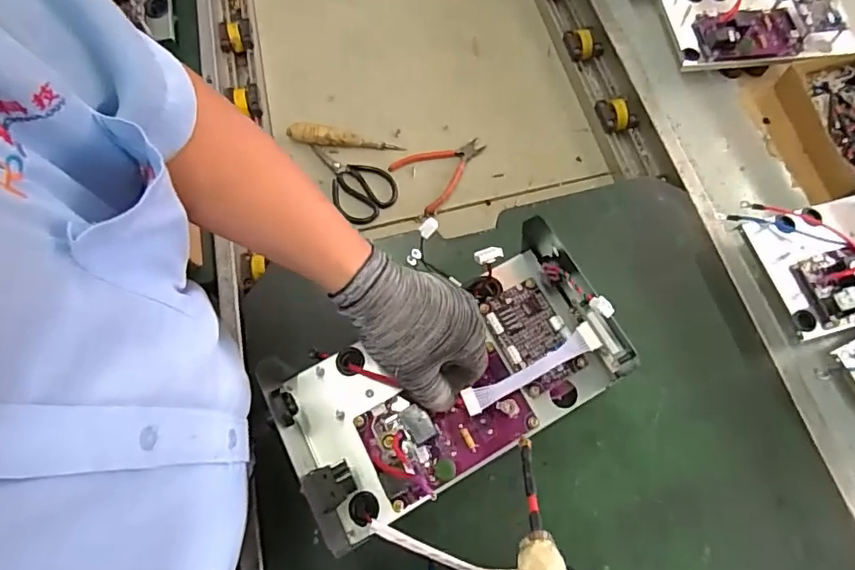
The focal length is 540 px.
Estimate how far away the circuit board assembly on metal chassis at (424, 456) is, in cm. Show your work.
Edges: (299, 482), (608, 298)
True size parallel to the image plane ≈ 30.9 cm
Size in the image = √((608 − 299)² + (482 − 298)²) = 360 px
Distance from the camera = focal length × true size ÷ size in the image = 540 × 30.9 ÷ 360 = 46.4 cm
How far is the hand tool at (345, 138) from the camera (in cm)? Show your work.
Edges: (286, 130), (403, 149)
True size parallel to the image plane ≈ 18.6 cm
Size in the image = √((403 − 286)² + (149 − 130)²) = 119 px
Distance from the camera = focal length × true size ÷ size in the image = 540 × 18.6 ÷ 119 = 84.4 cm
